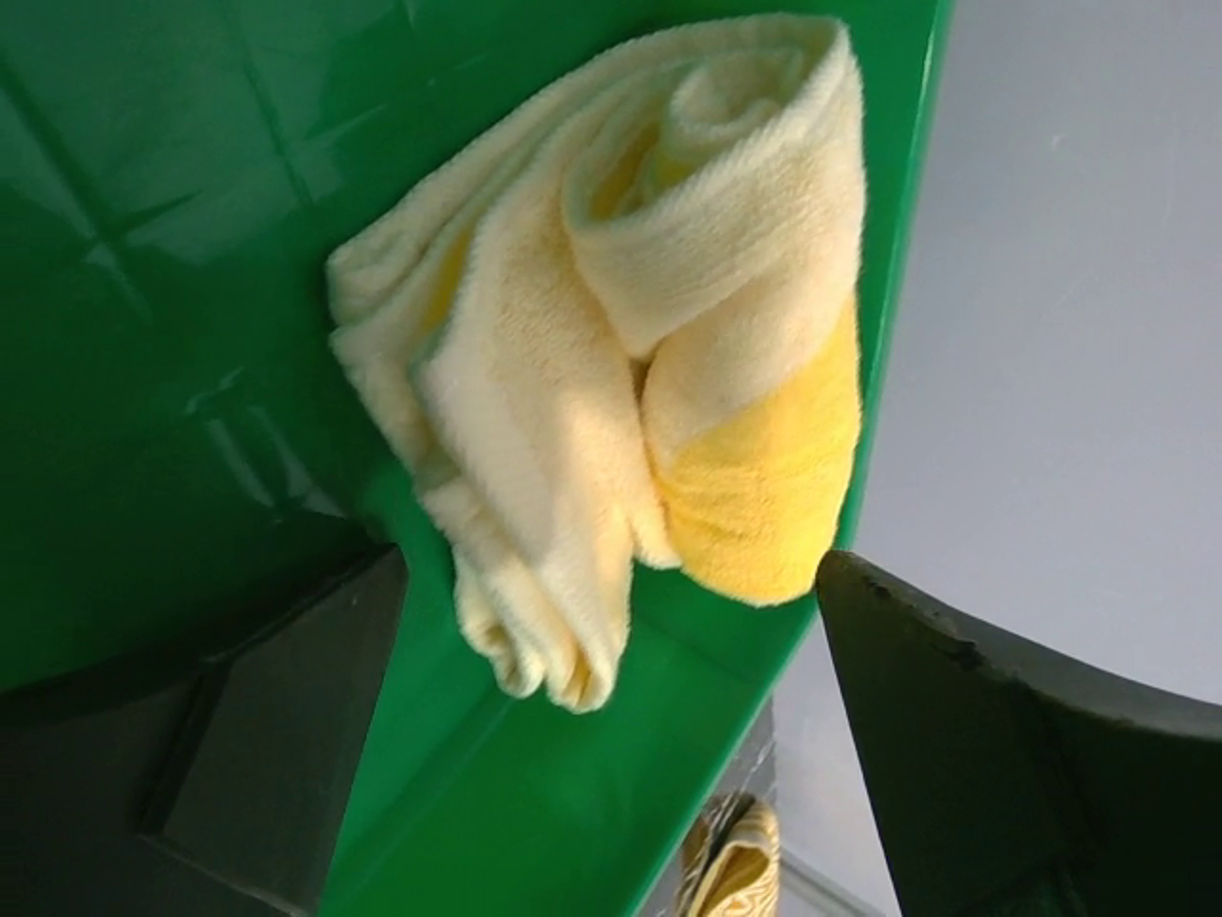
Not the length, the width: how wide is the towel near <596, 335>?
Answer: My estimate is 87 millimetres.
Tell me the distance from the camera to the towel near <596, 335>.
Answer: Around 147 millimetres.
